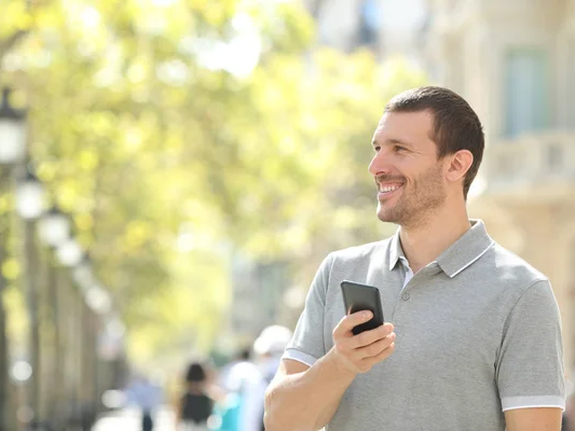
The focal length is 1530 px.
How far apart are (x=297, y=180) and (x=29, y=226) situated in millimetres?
8146

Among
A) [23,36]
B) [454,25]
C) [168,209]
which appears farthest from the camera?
[168,209]

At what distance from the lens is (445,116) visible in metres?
4.10

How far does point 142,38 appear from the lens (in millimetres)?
23317

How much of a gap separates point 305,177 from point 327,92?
11.9m

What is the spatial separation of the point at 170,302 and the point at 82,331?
83.7 ft

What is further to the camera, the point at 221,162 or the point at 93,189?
the point at 93,189

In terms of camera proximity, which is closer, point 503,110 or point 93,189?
point 503,110

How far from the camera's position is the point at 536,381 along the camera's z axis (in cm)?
391

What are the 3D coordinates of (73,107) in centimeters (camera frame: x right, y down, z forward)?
(-393, -199, 2818)

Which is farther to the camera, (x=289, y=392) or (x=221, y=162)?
(x=221, y=162)

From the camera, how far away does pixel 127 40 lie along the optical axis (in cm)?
2291

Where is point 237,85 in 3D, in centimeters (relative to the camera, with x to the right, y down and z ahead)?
(-86, -226, 2666)

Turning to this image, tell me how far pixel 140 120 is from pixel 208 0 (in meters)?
5.54

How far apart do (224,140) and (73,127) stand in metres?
2.90

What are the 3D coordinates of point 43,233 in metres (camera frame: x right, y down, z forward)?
(-4.30, 0.31, 27.07)

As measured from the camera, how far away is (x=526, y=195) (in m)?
28.2

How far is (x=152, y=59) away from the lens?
24.2m

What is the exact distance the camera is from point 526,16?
29.9 m

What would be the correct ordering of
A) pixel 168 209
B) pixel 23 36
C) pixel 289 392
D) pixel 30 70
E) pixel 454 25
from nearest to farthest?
pixel 289 392 → pixel 23 36 → pixel 30 70 → pixel 454 25 → pixel 168 209

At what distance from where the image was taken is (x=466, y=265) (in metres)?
4.07

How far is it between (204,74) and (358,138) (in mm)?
18190

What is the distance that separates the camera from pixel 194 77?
25.8 metres
